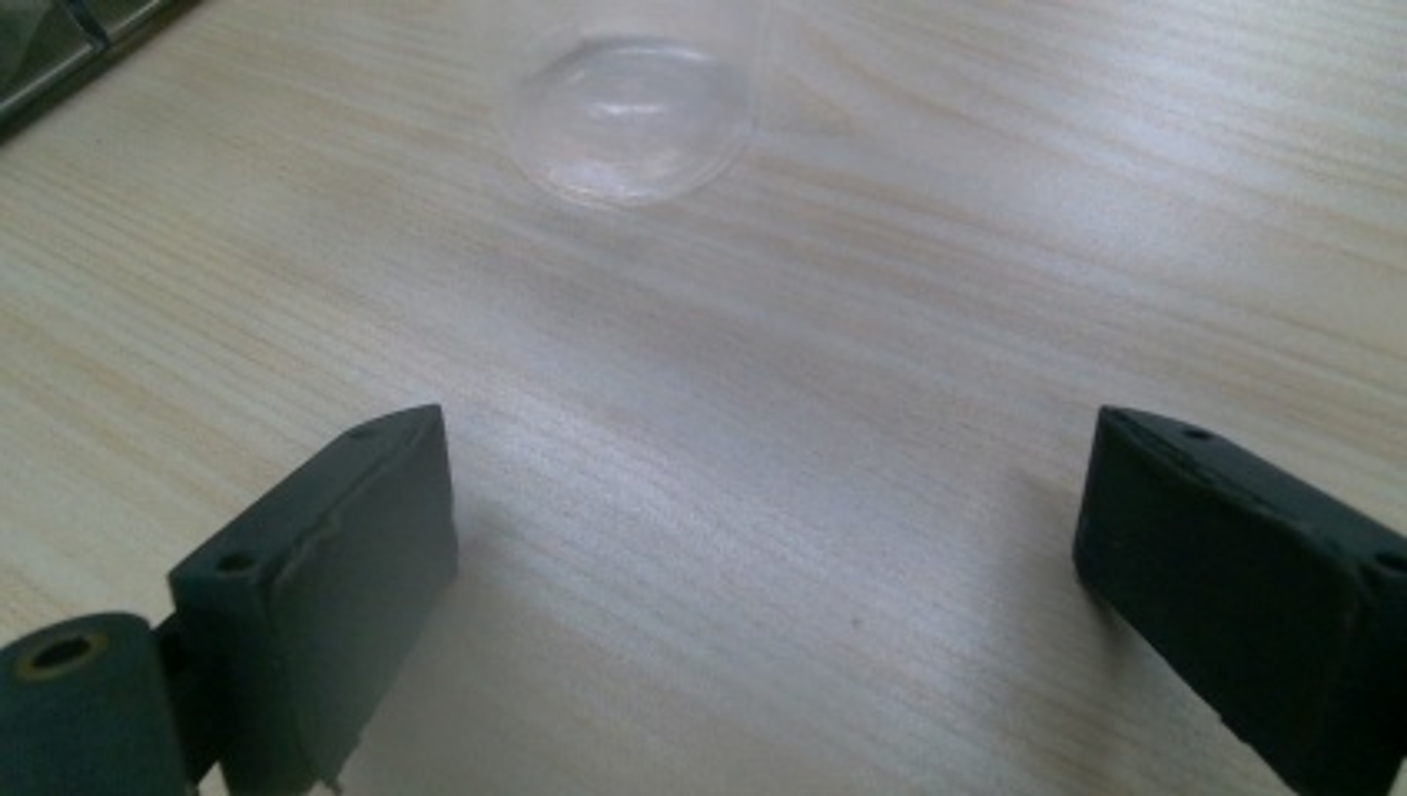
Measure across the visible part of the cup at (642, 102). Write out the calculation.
True span: about 5.3 cm
Edges: (496, 102), (751, 102)
Apparent span = 751 - 496 = 255 px
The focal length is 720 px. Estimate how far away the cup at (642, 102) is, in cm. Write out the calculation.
Depth = focal length * true span / apparent span = 720 * 5.3 / 255 = 15.0 cm
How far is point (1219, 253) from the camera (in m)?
0.131
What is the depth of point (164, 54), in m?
0.155
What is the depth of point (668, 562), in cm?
10.4
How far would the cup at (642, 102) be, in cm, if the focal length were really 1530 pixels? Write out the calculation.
Depth = focal length * true span / apparent span = 1530 * 5.3 / 255 = 31.8 cm
